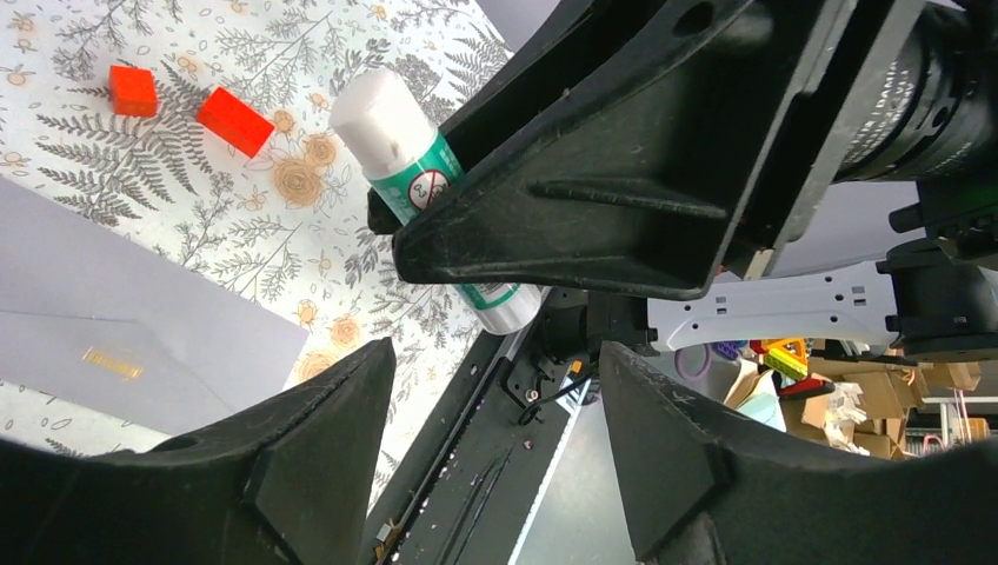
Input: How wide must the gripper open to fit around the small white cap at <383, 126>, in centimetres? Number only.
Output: 1.7
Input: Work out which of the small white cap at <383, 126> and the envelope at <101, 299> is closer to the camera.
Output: small white cap
